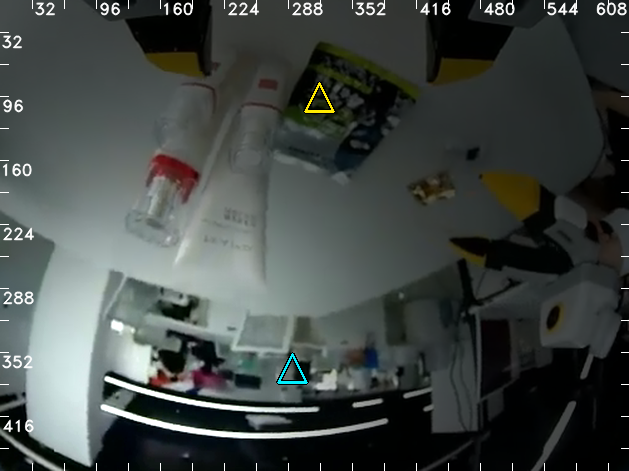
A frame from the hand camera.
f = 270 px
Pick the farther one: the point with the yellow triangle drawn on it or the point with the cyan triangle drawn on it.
The point with the cyan triangle drawn on it is the farther one.
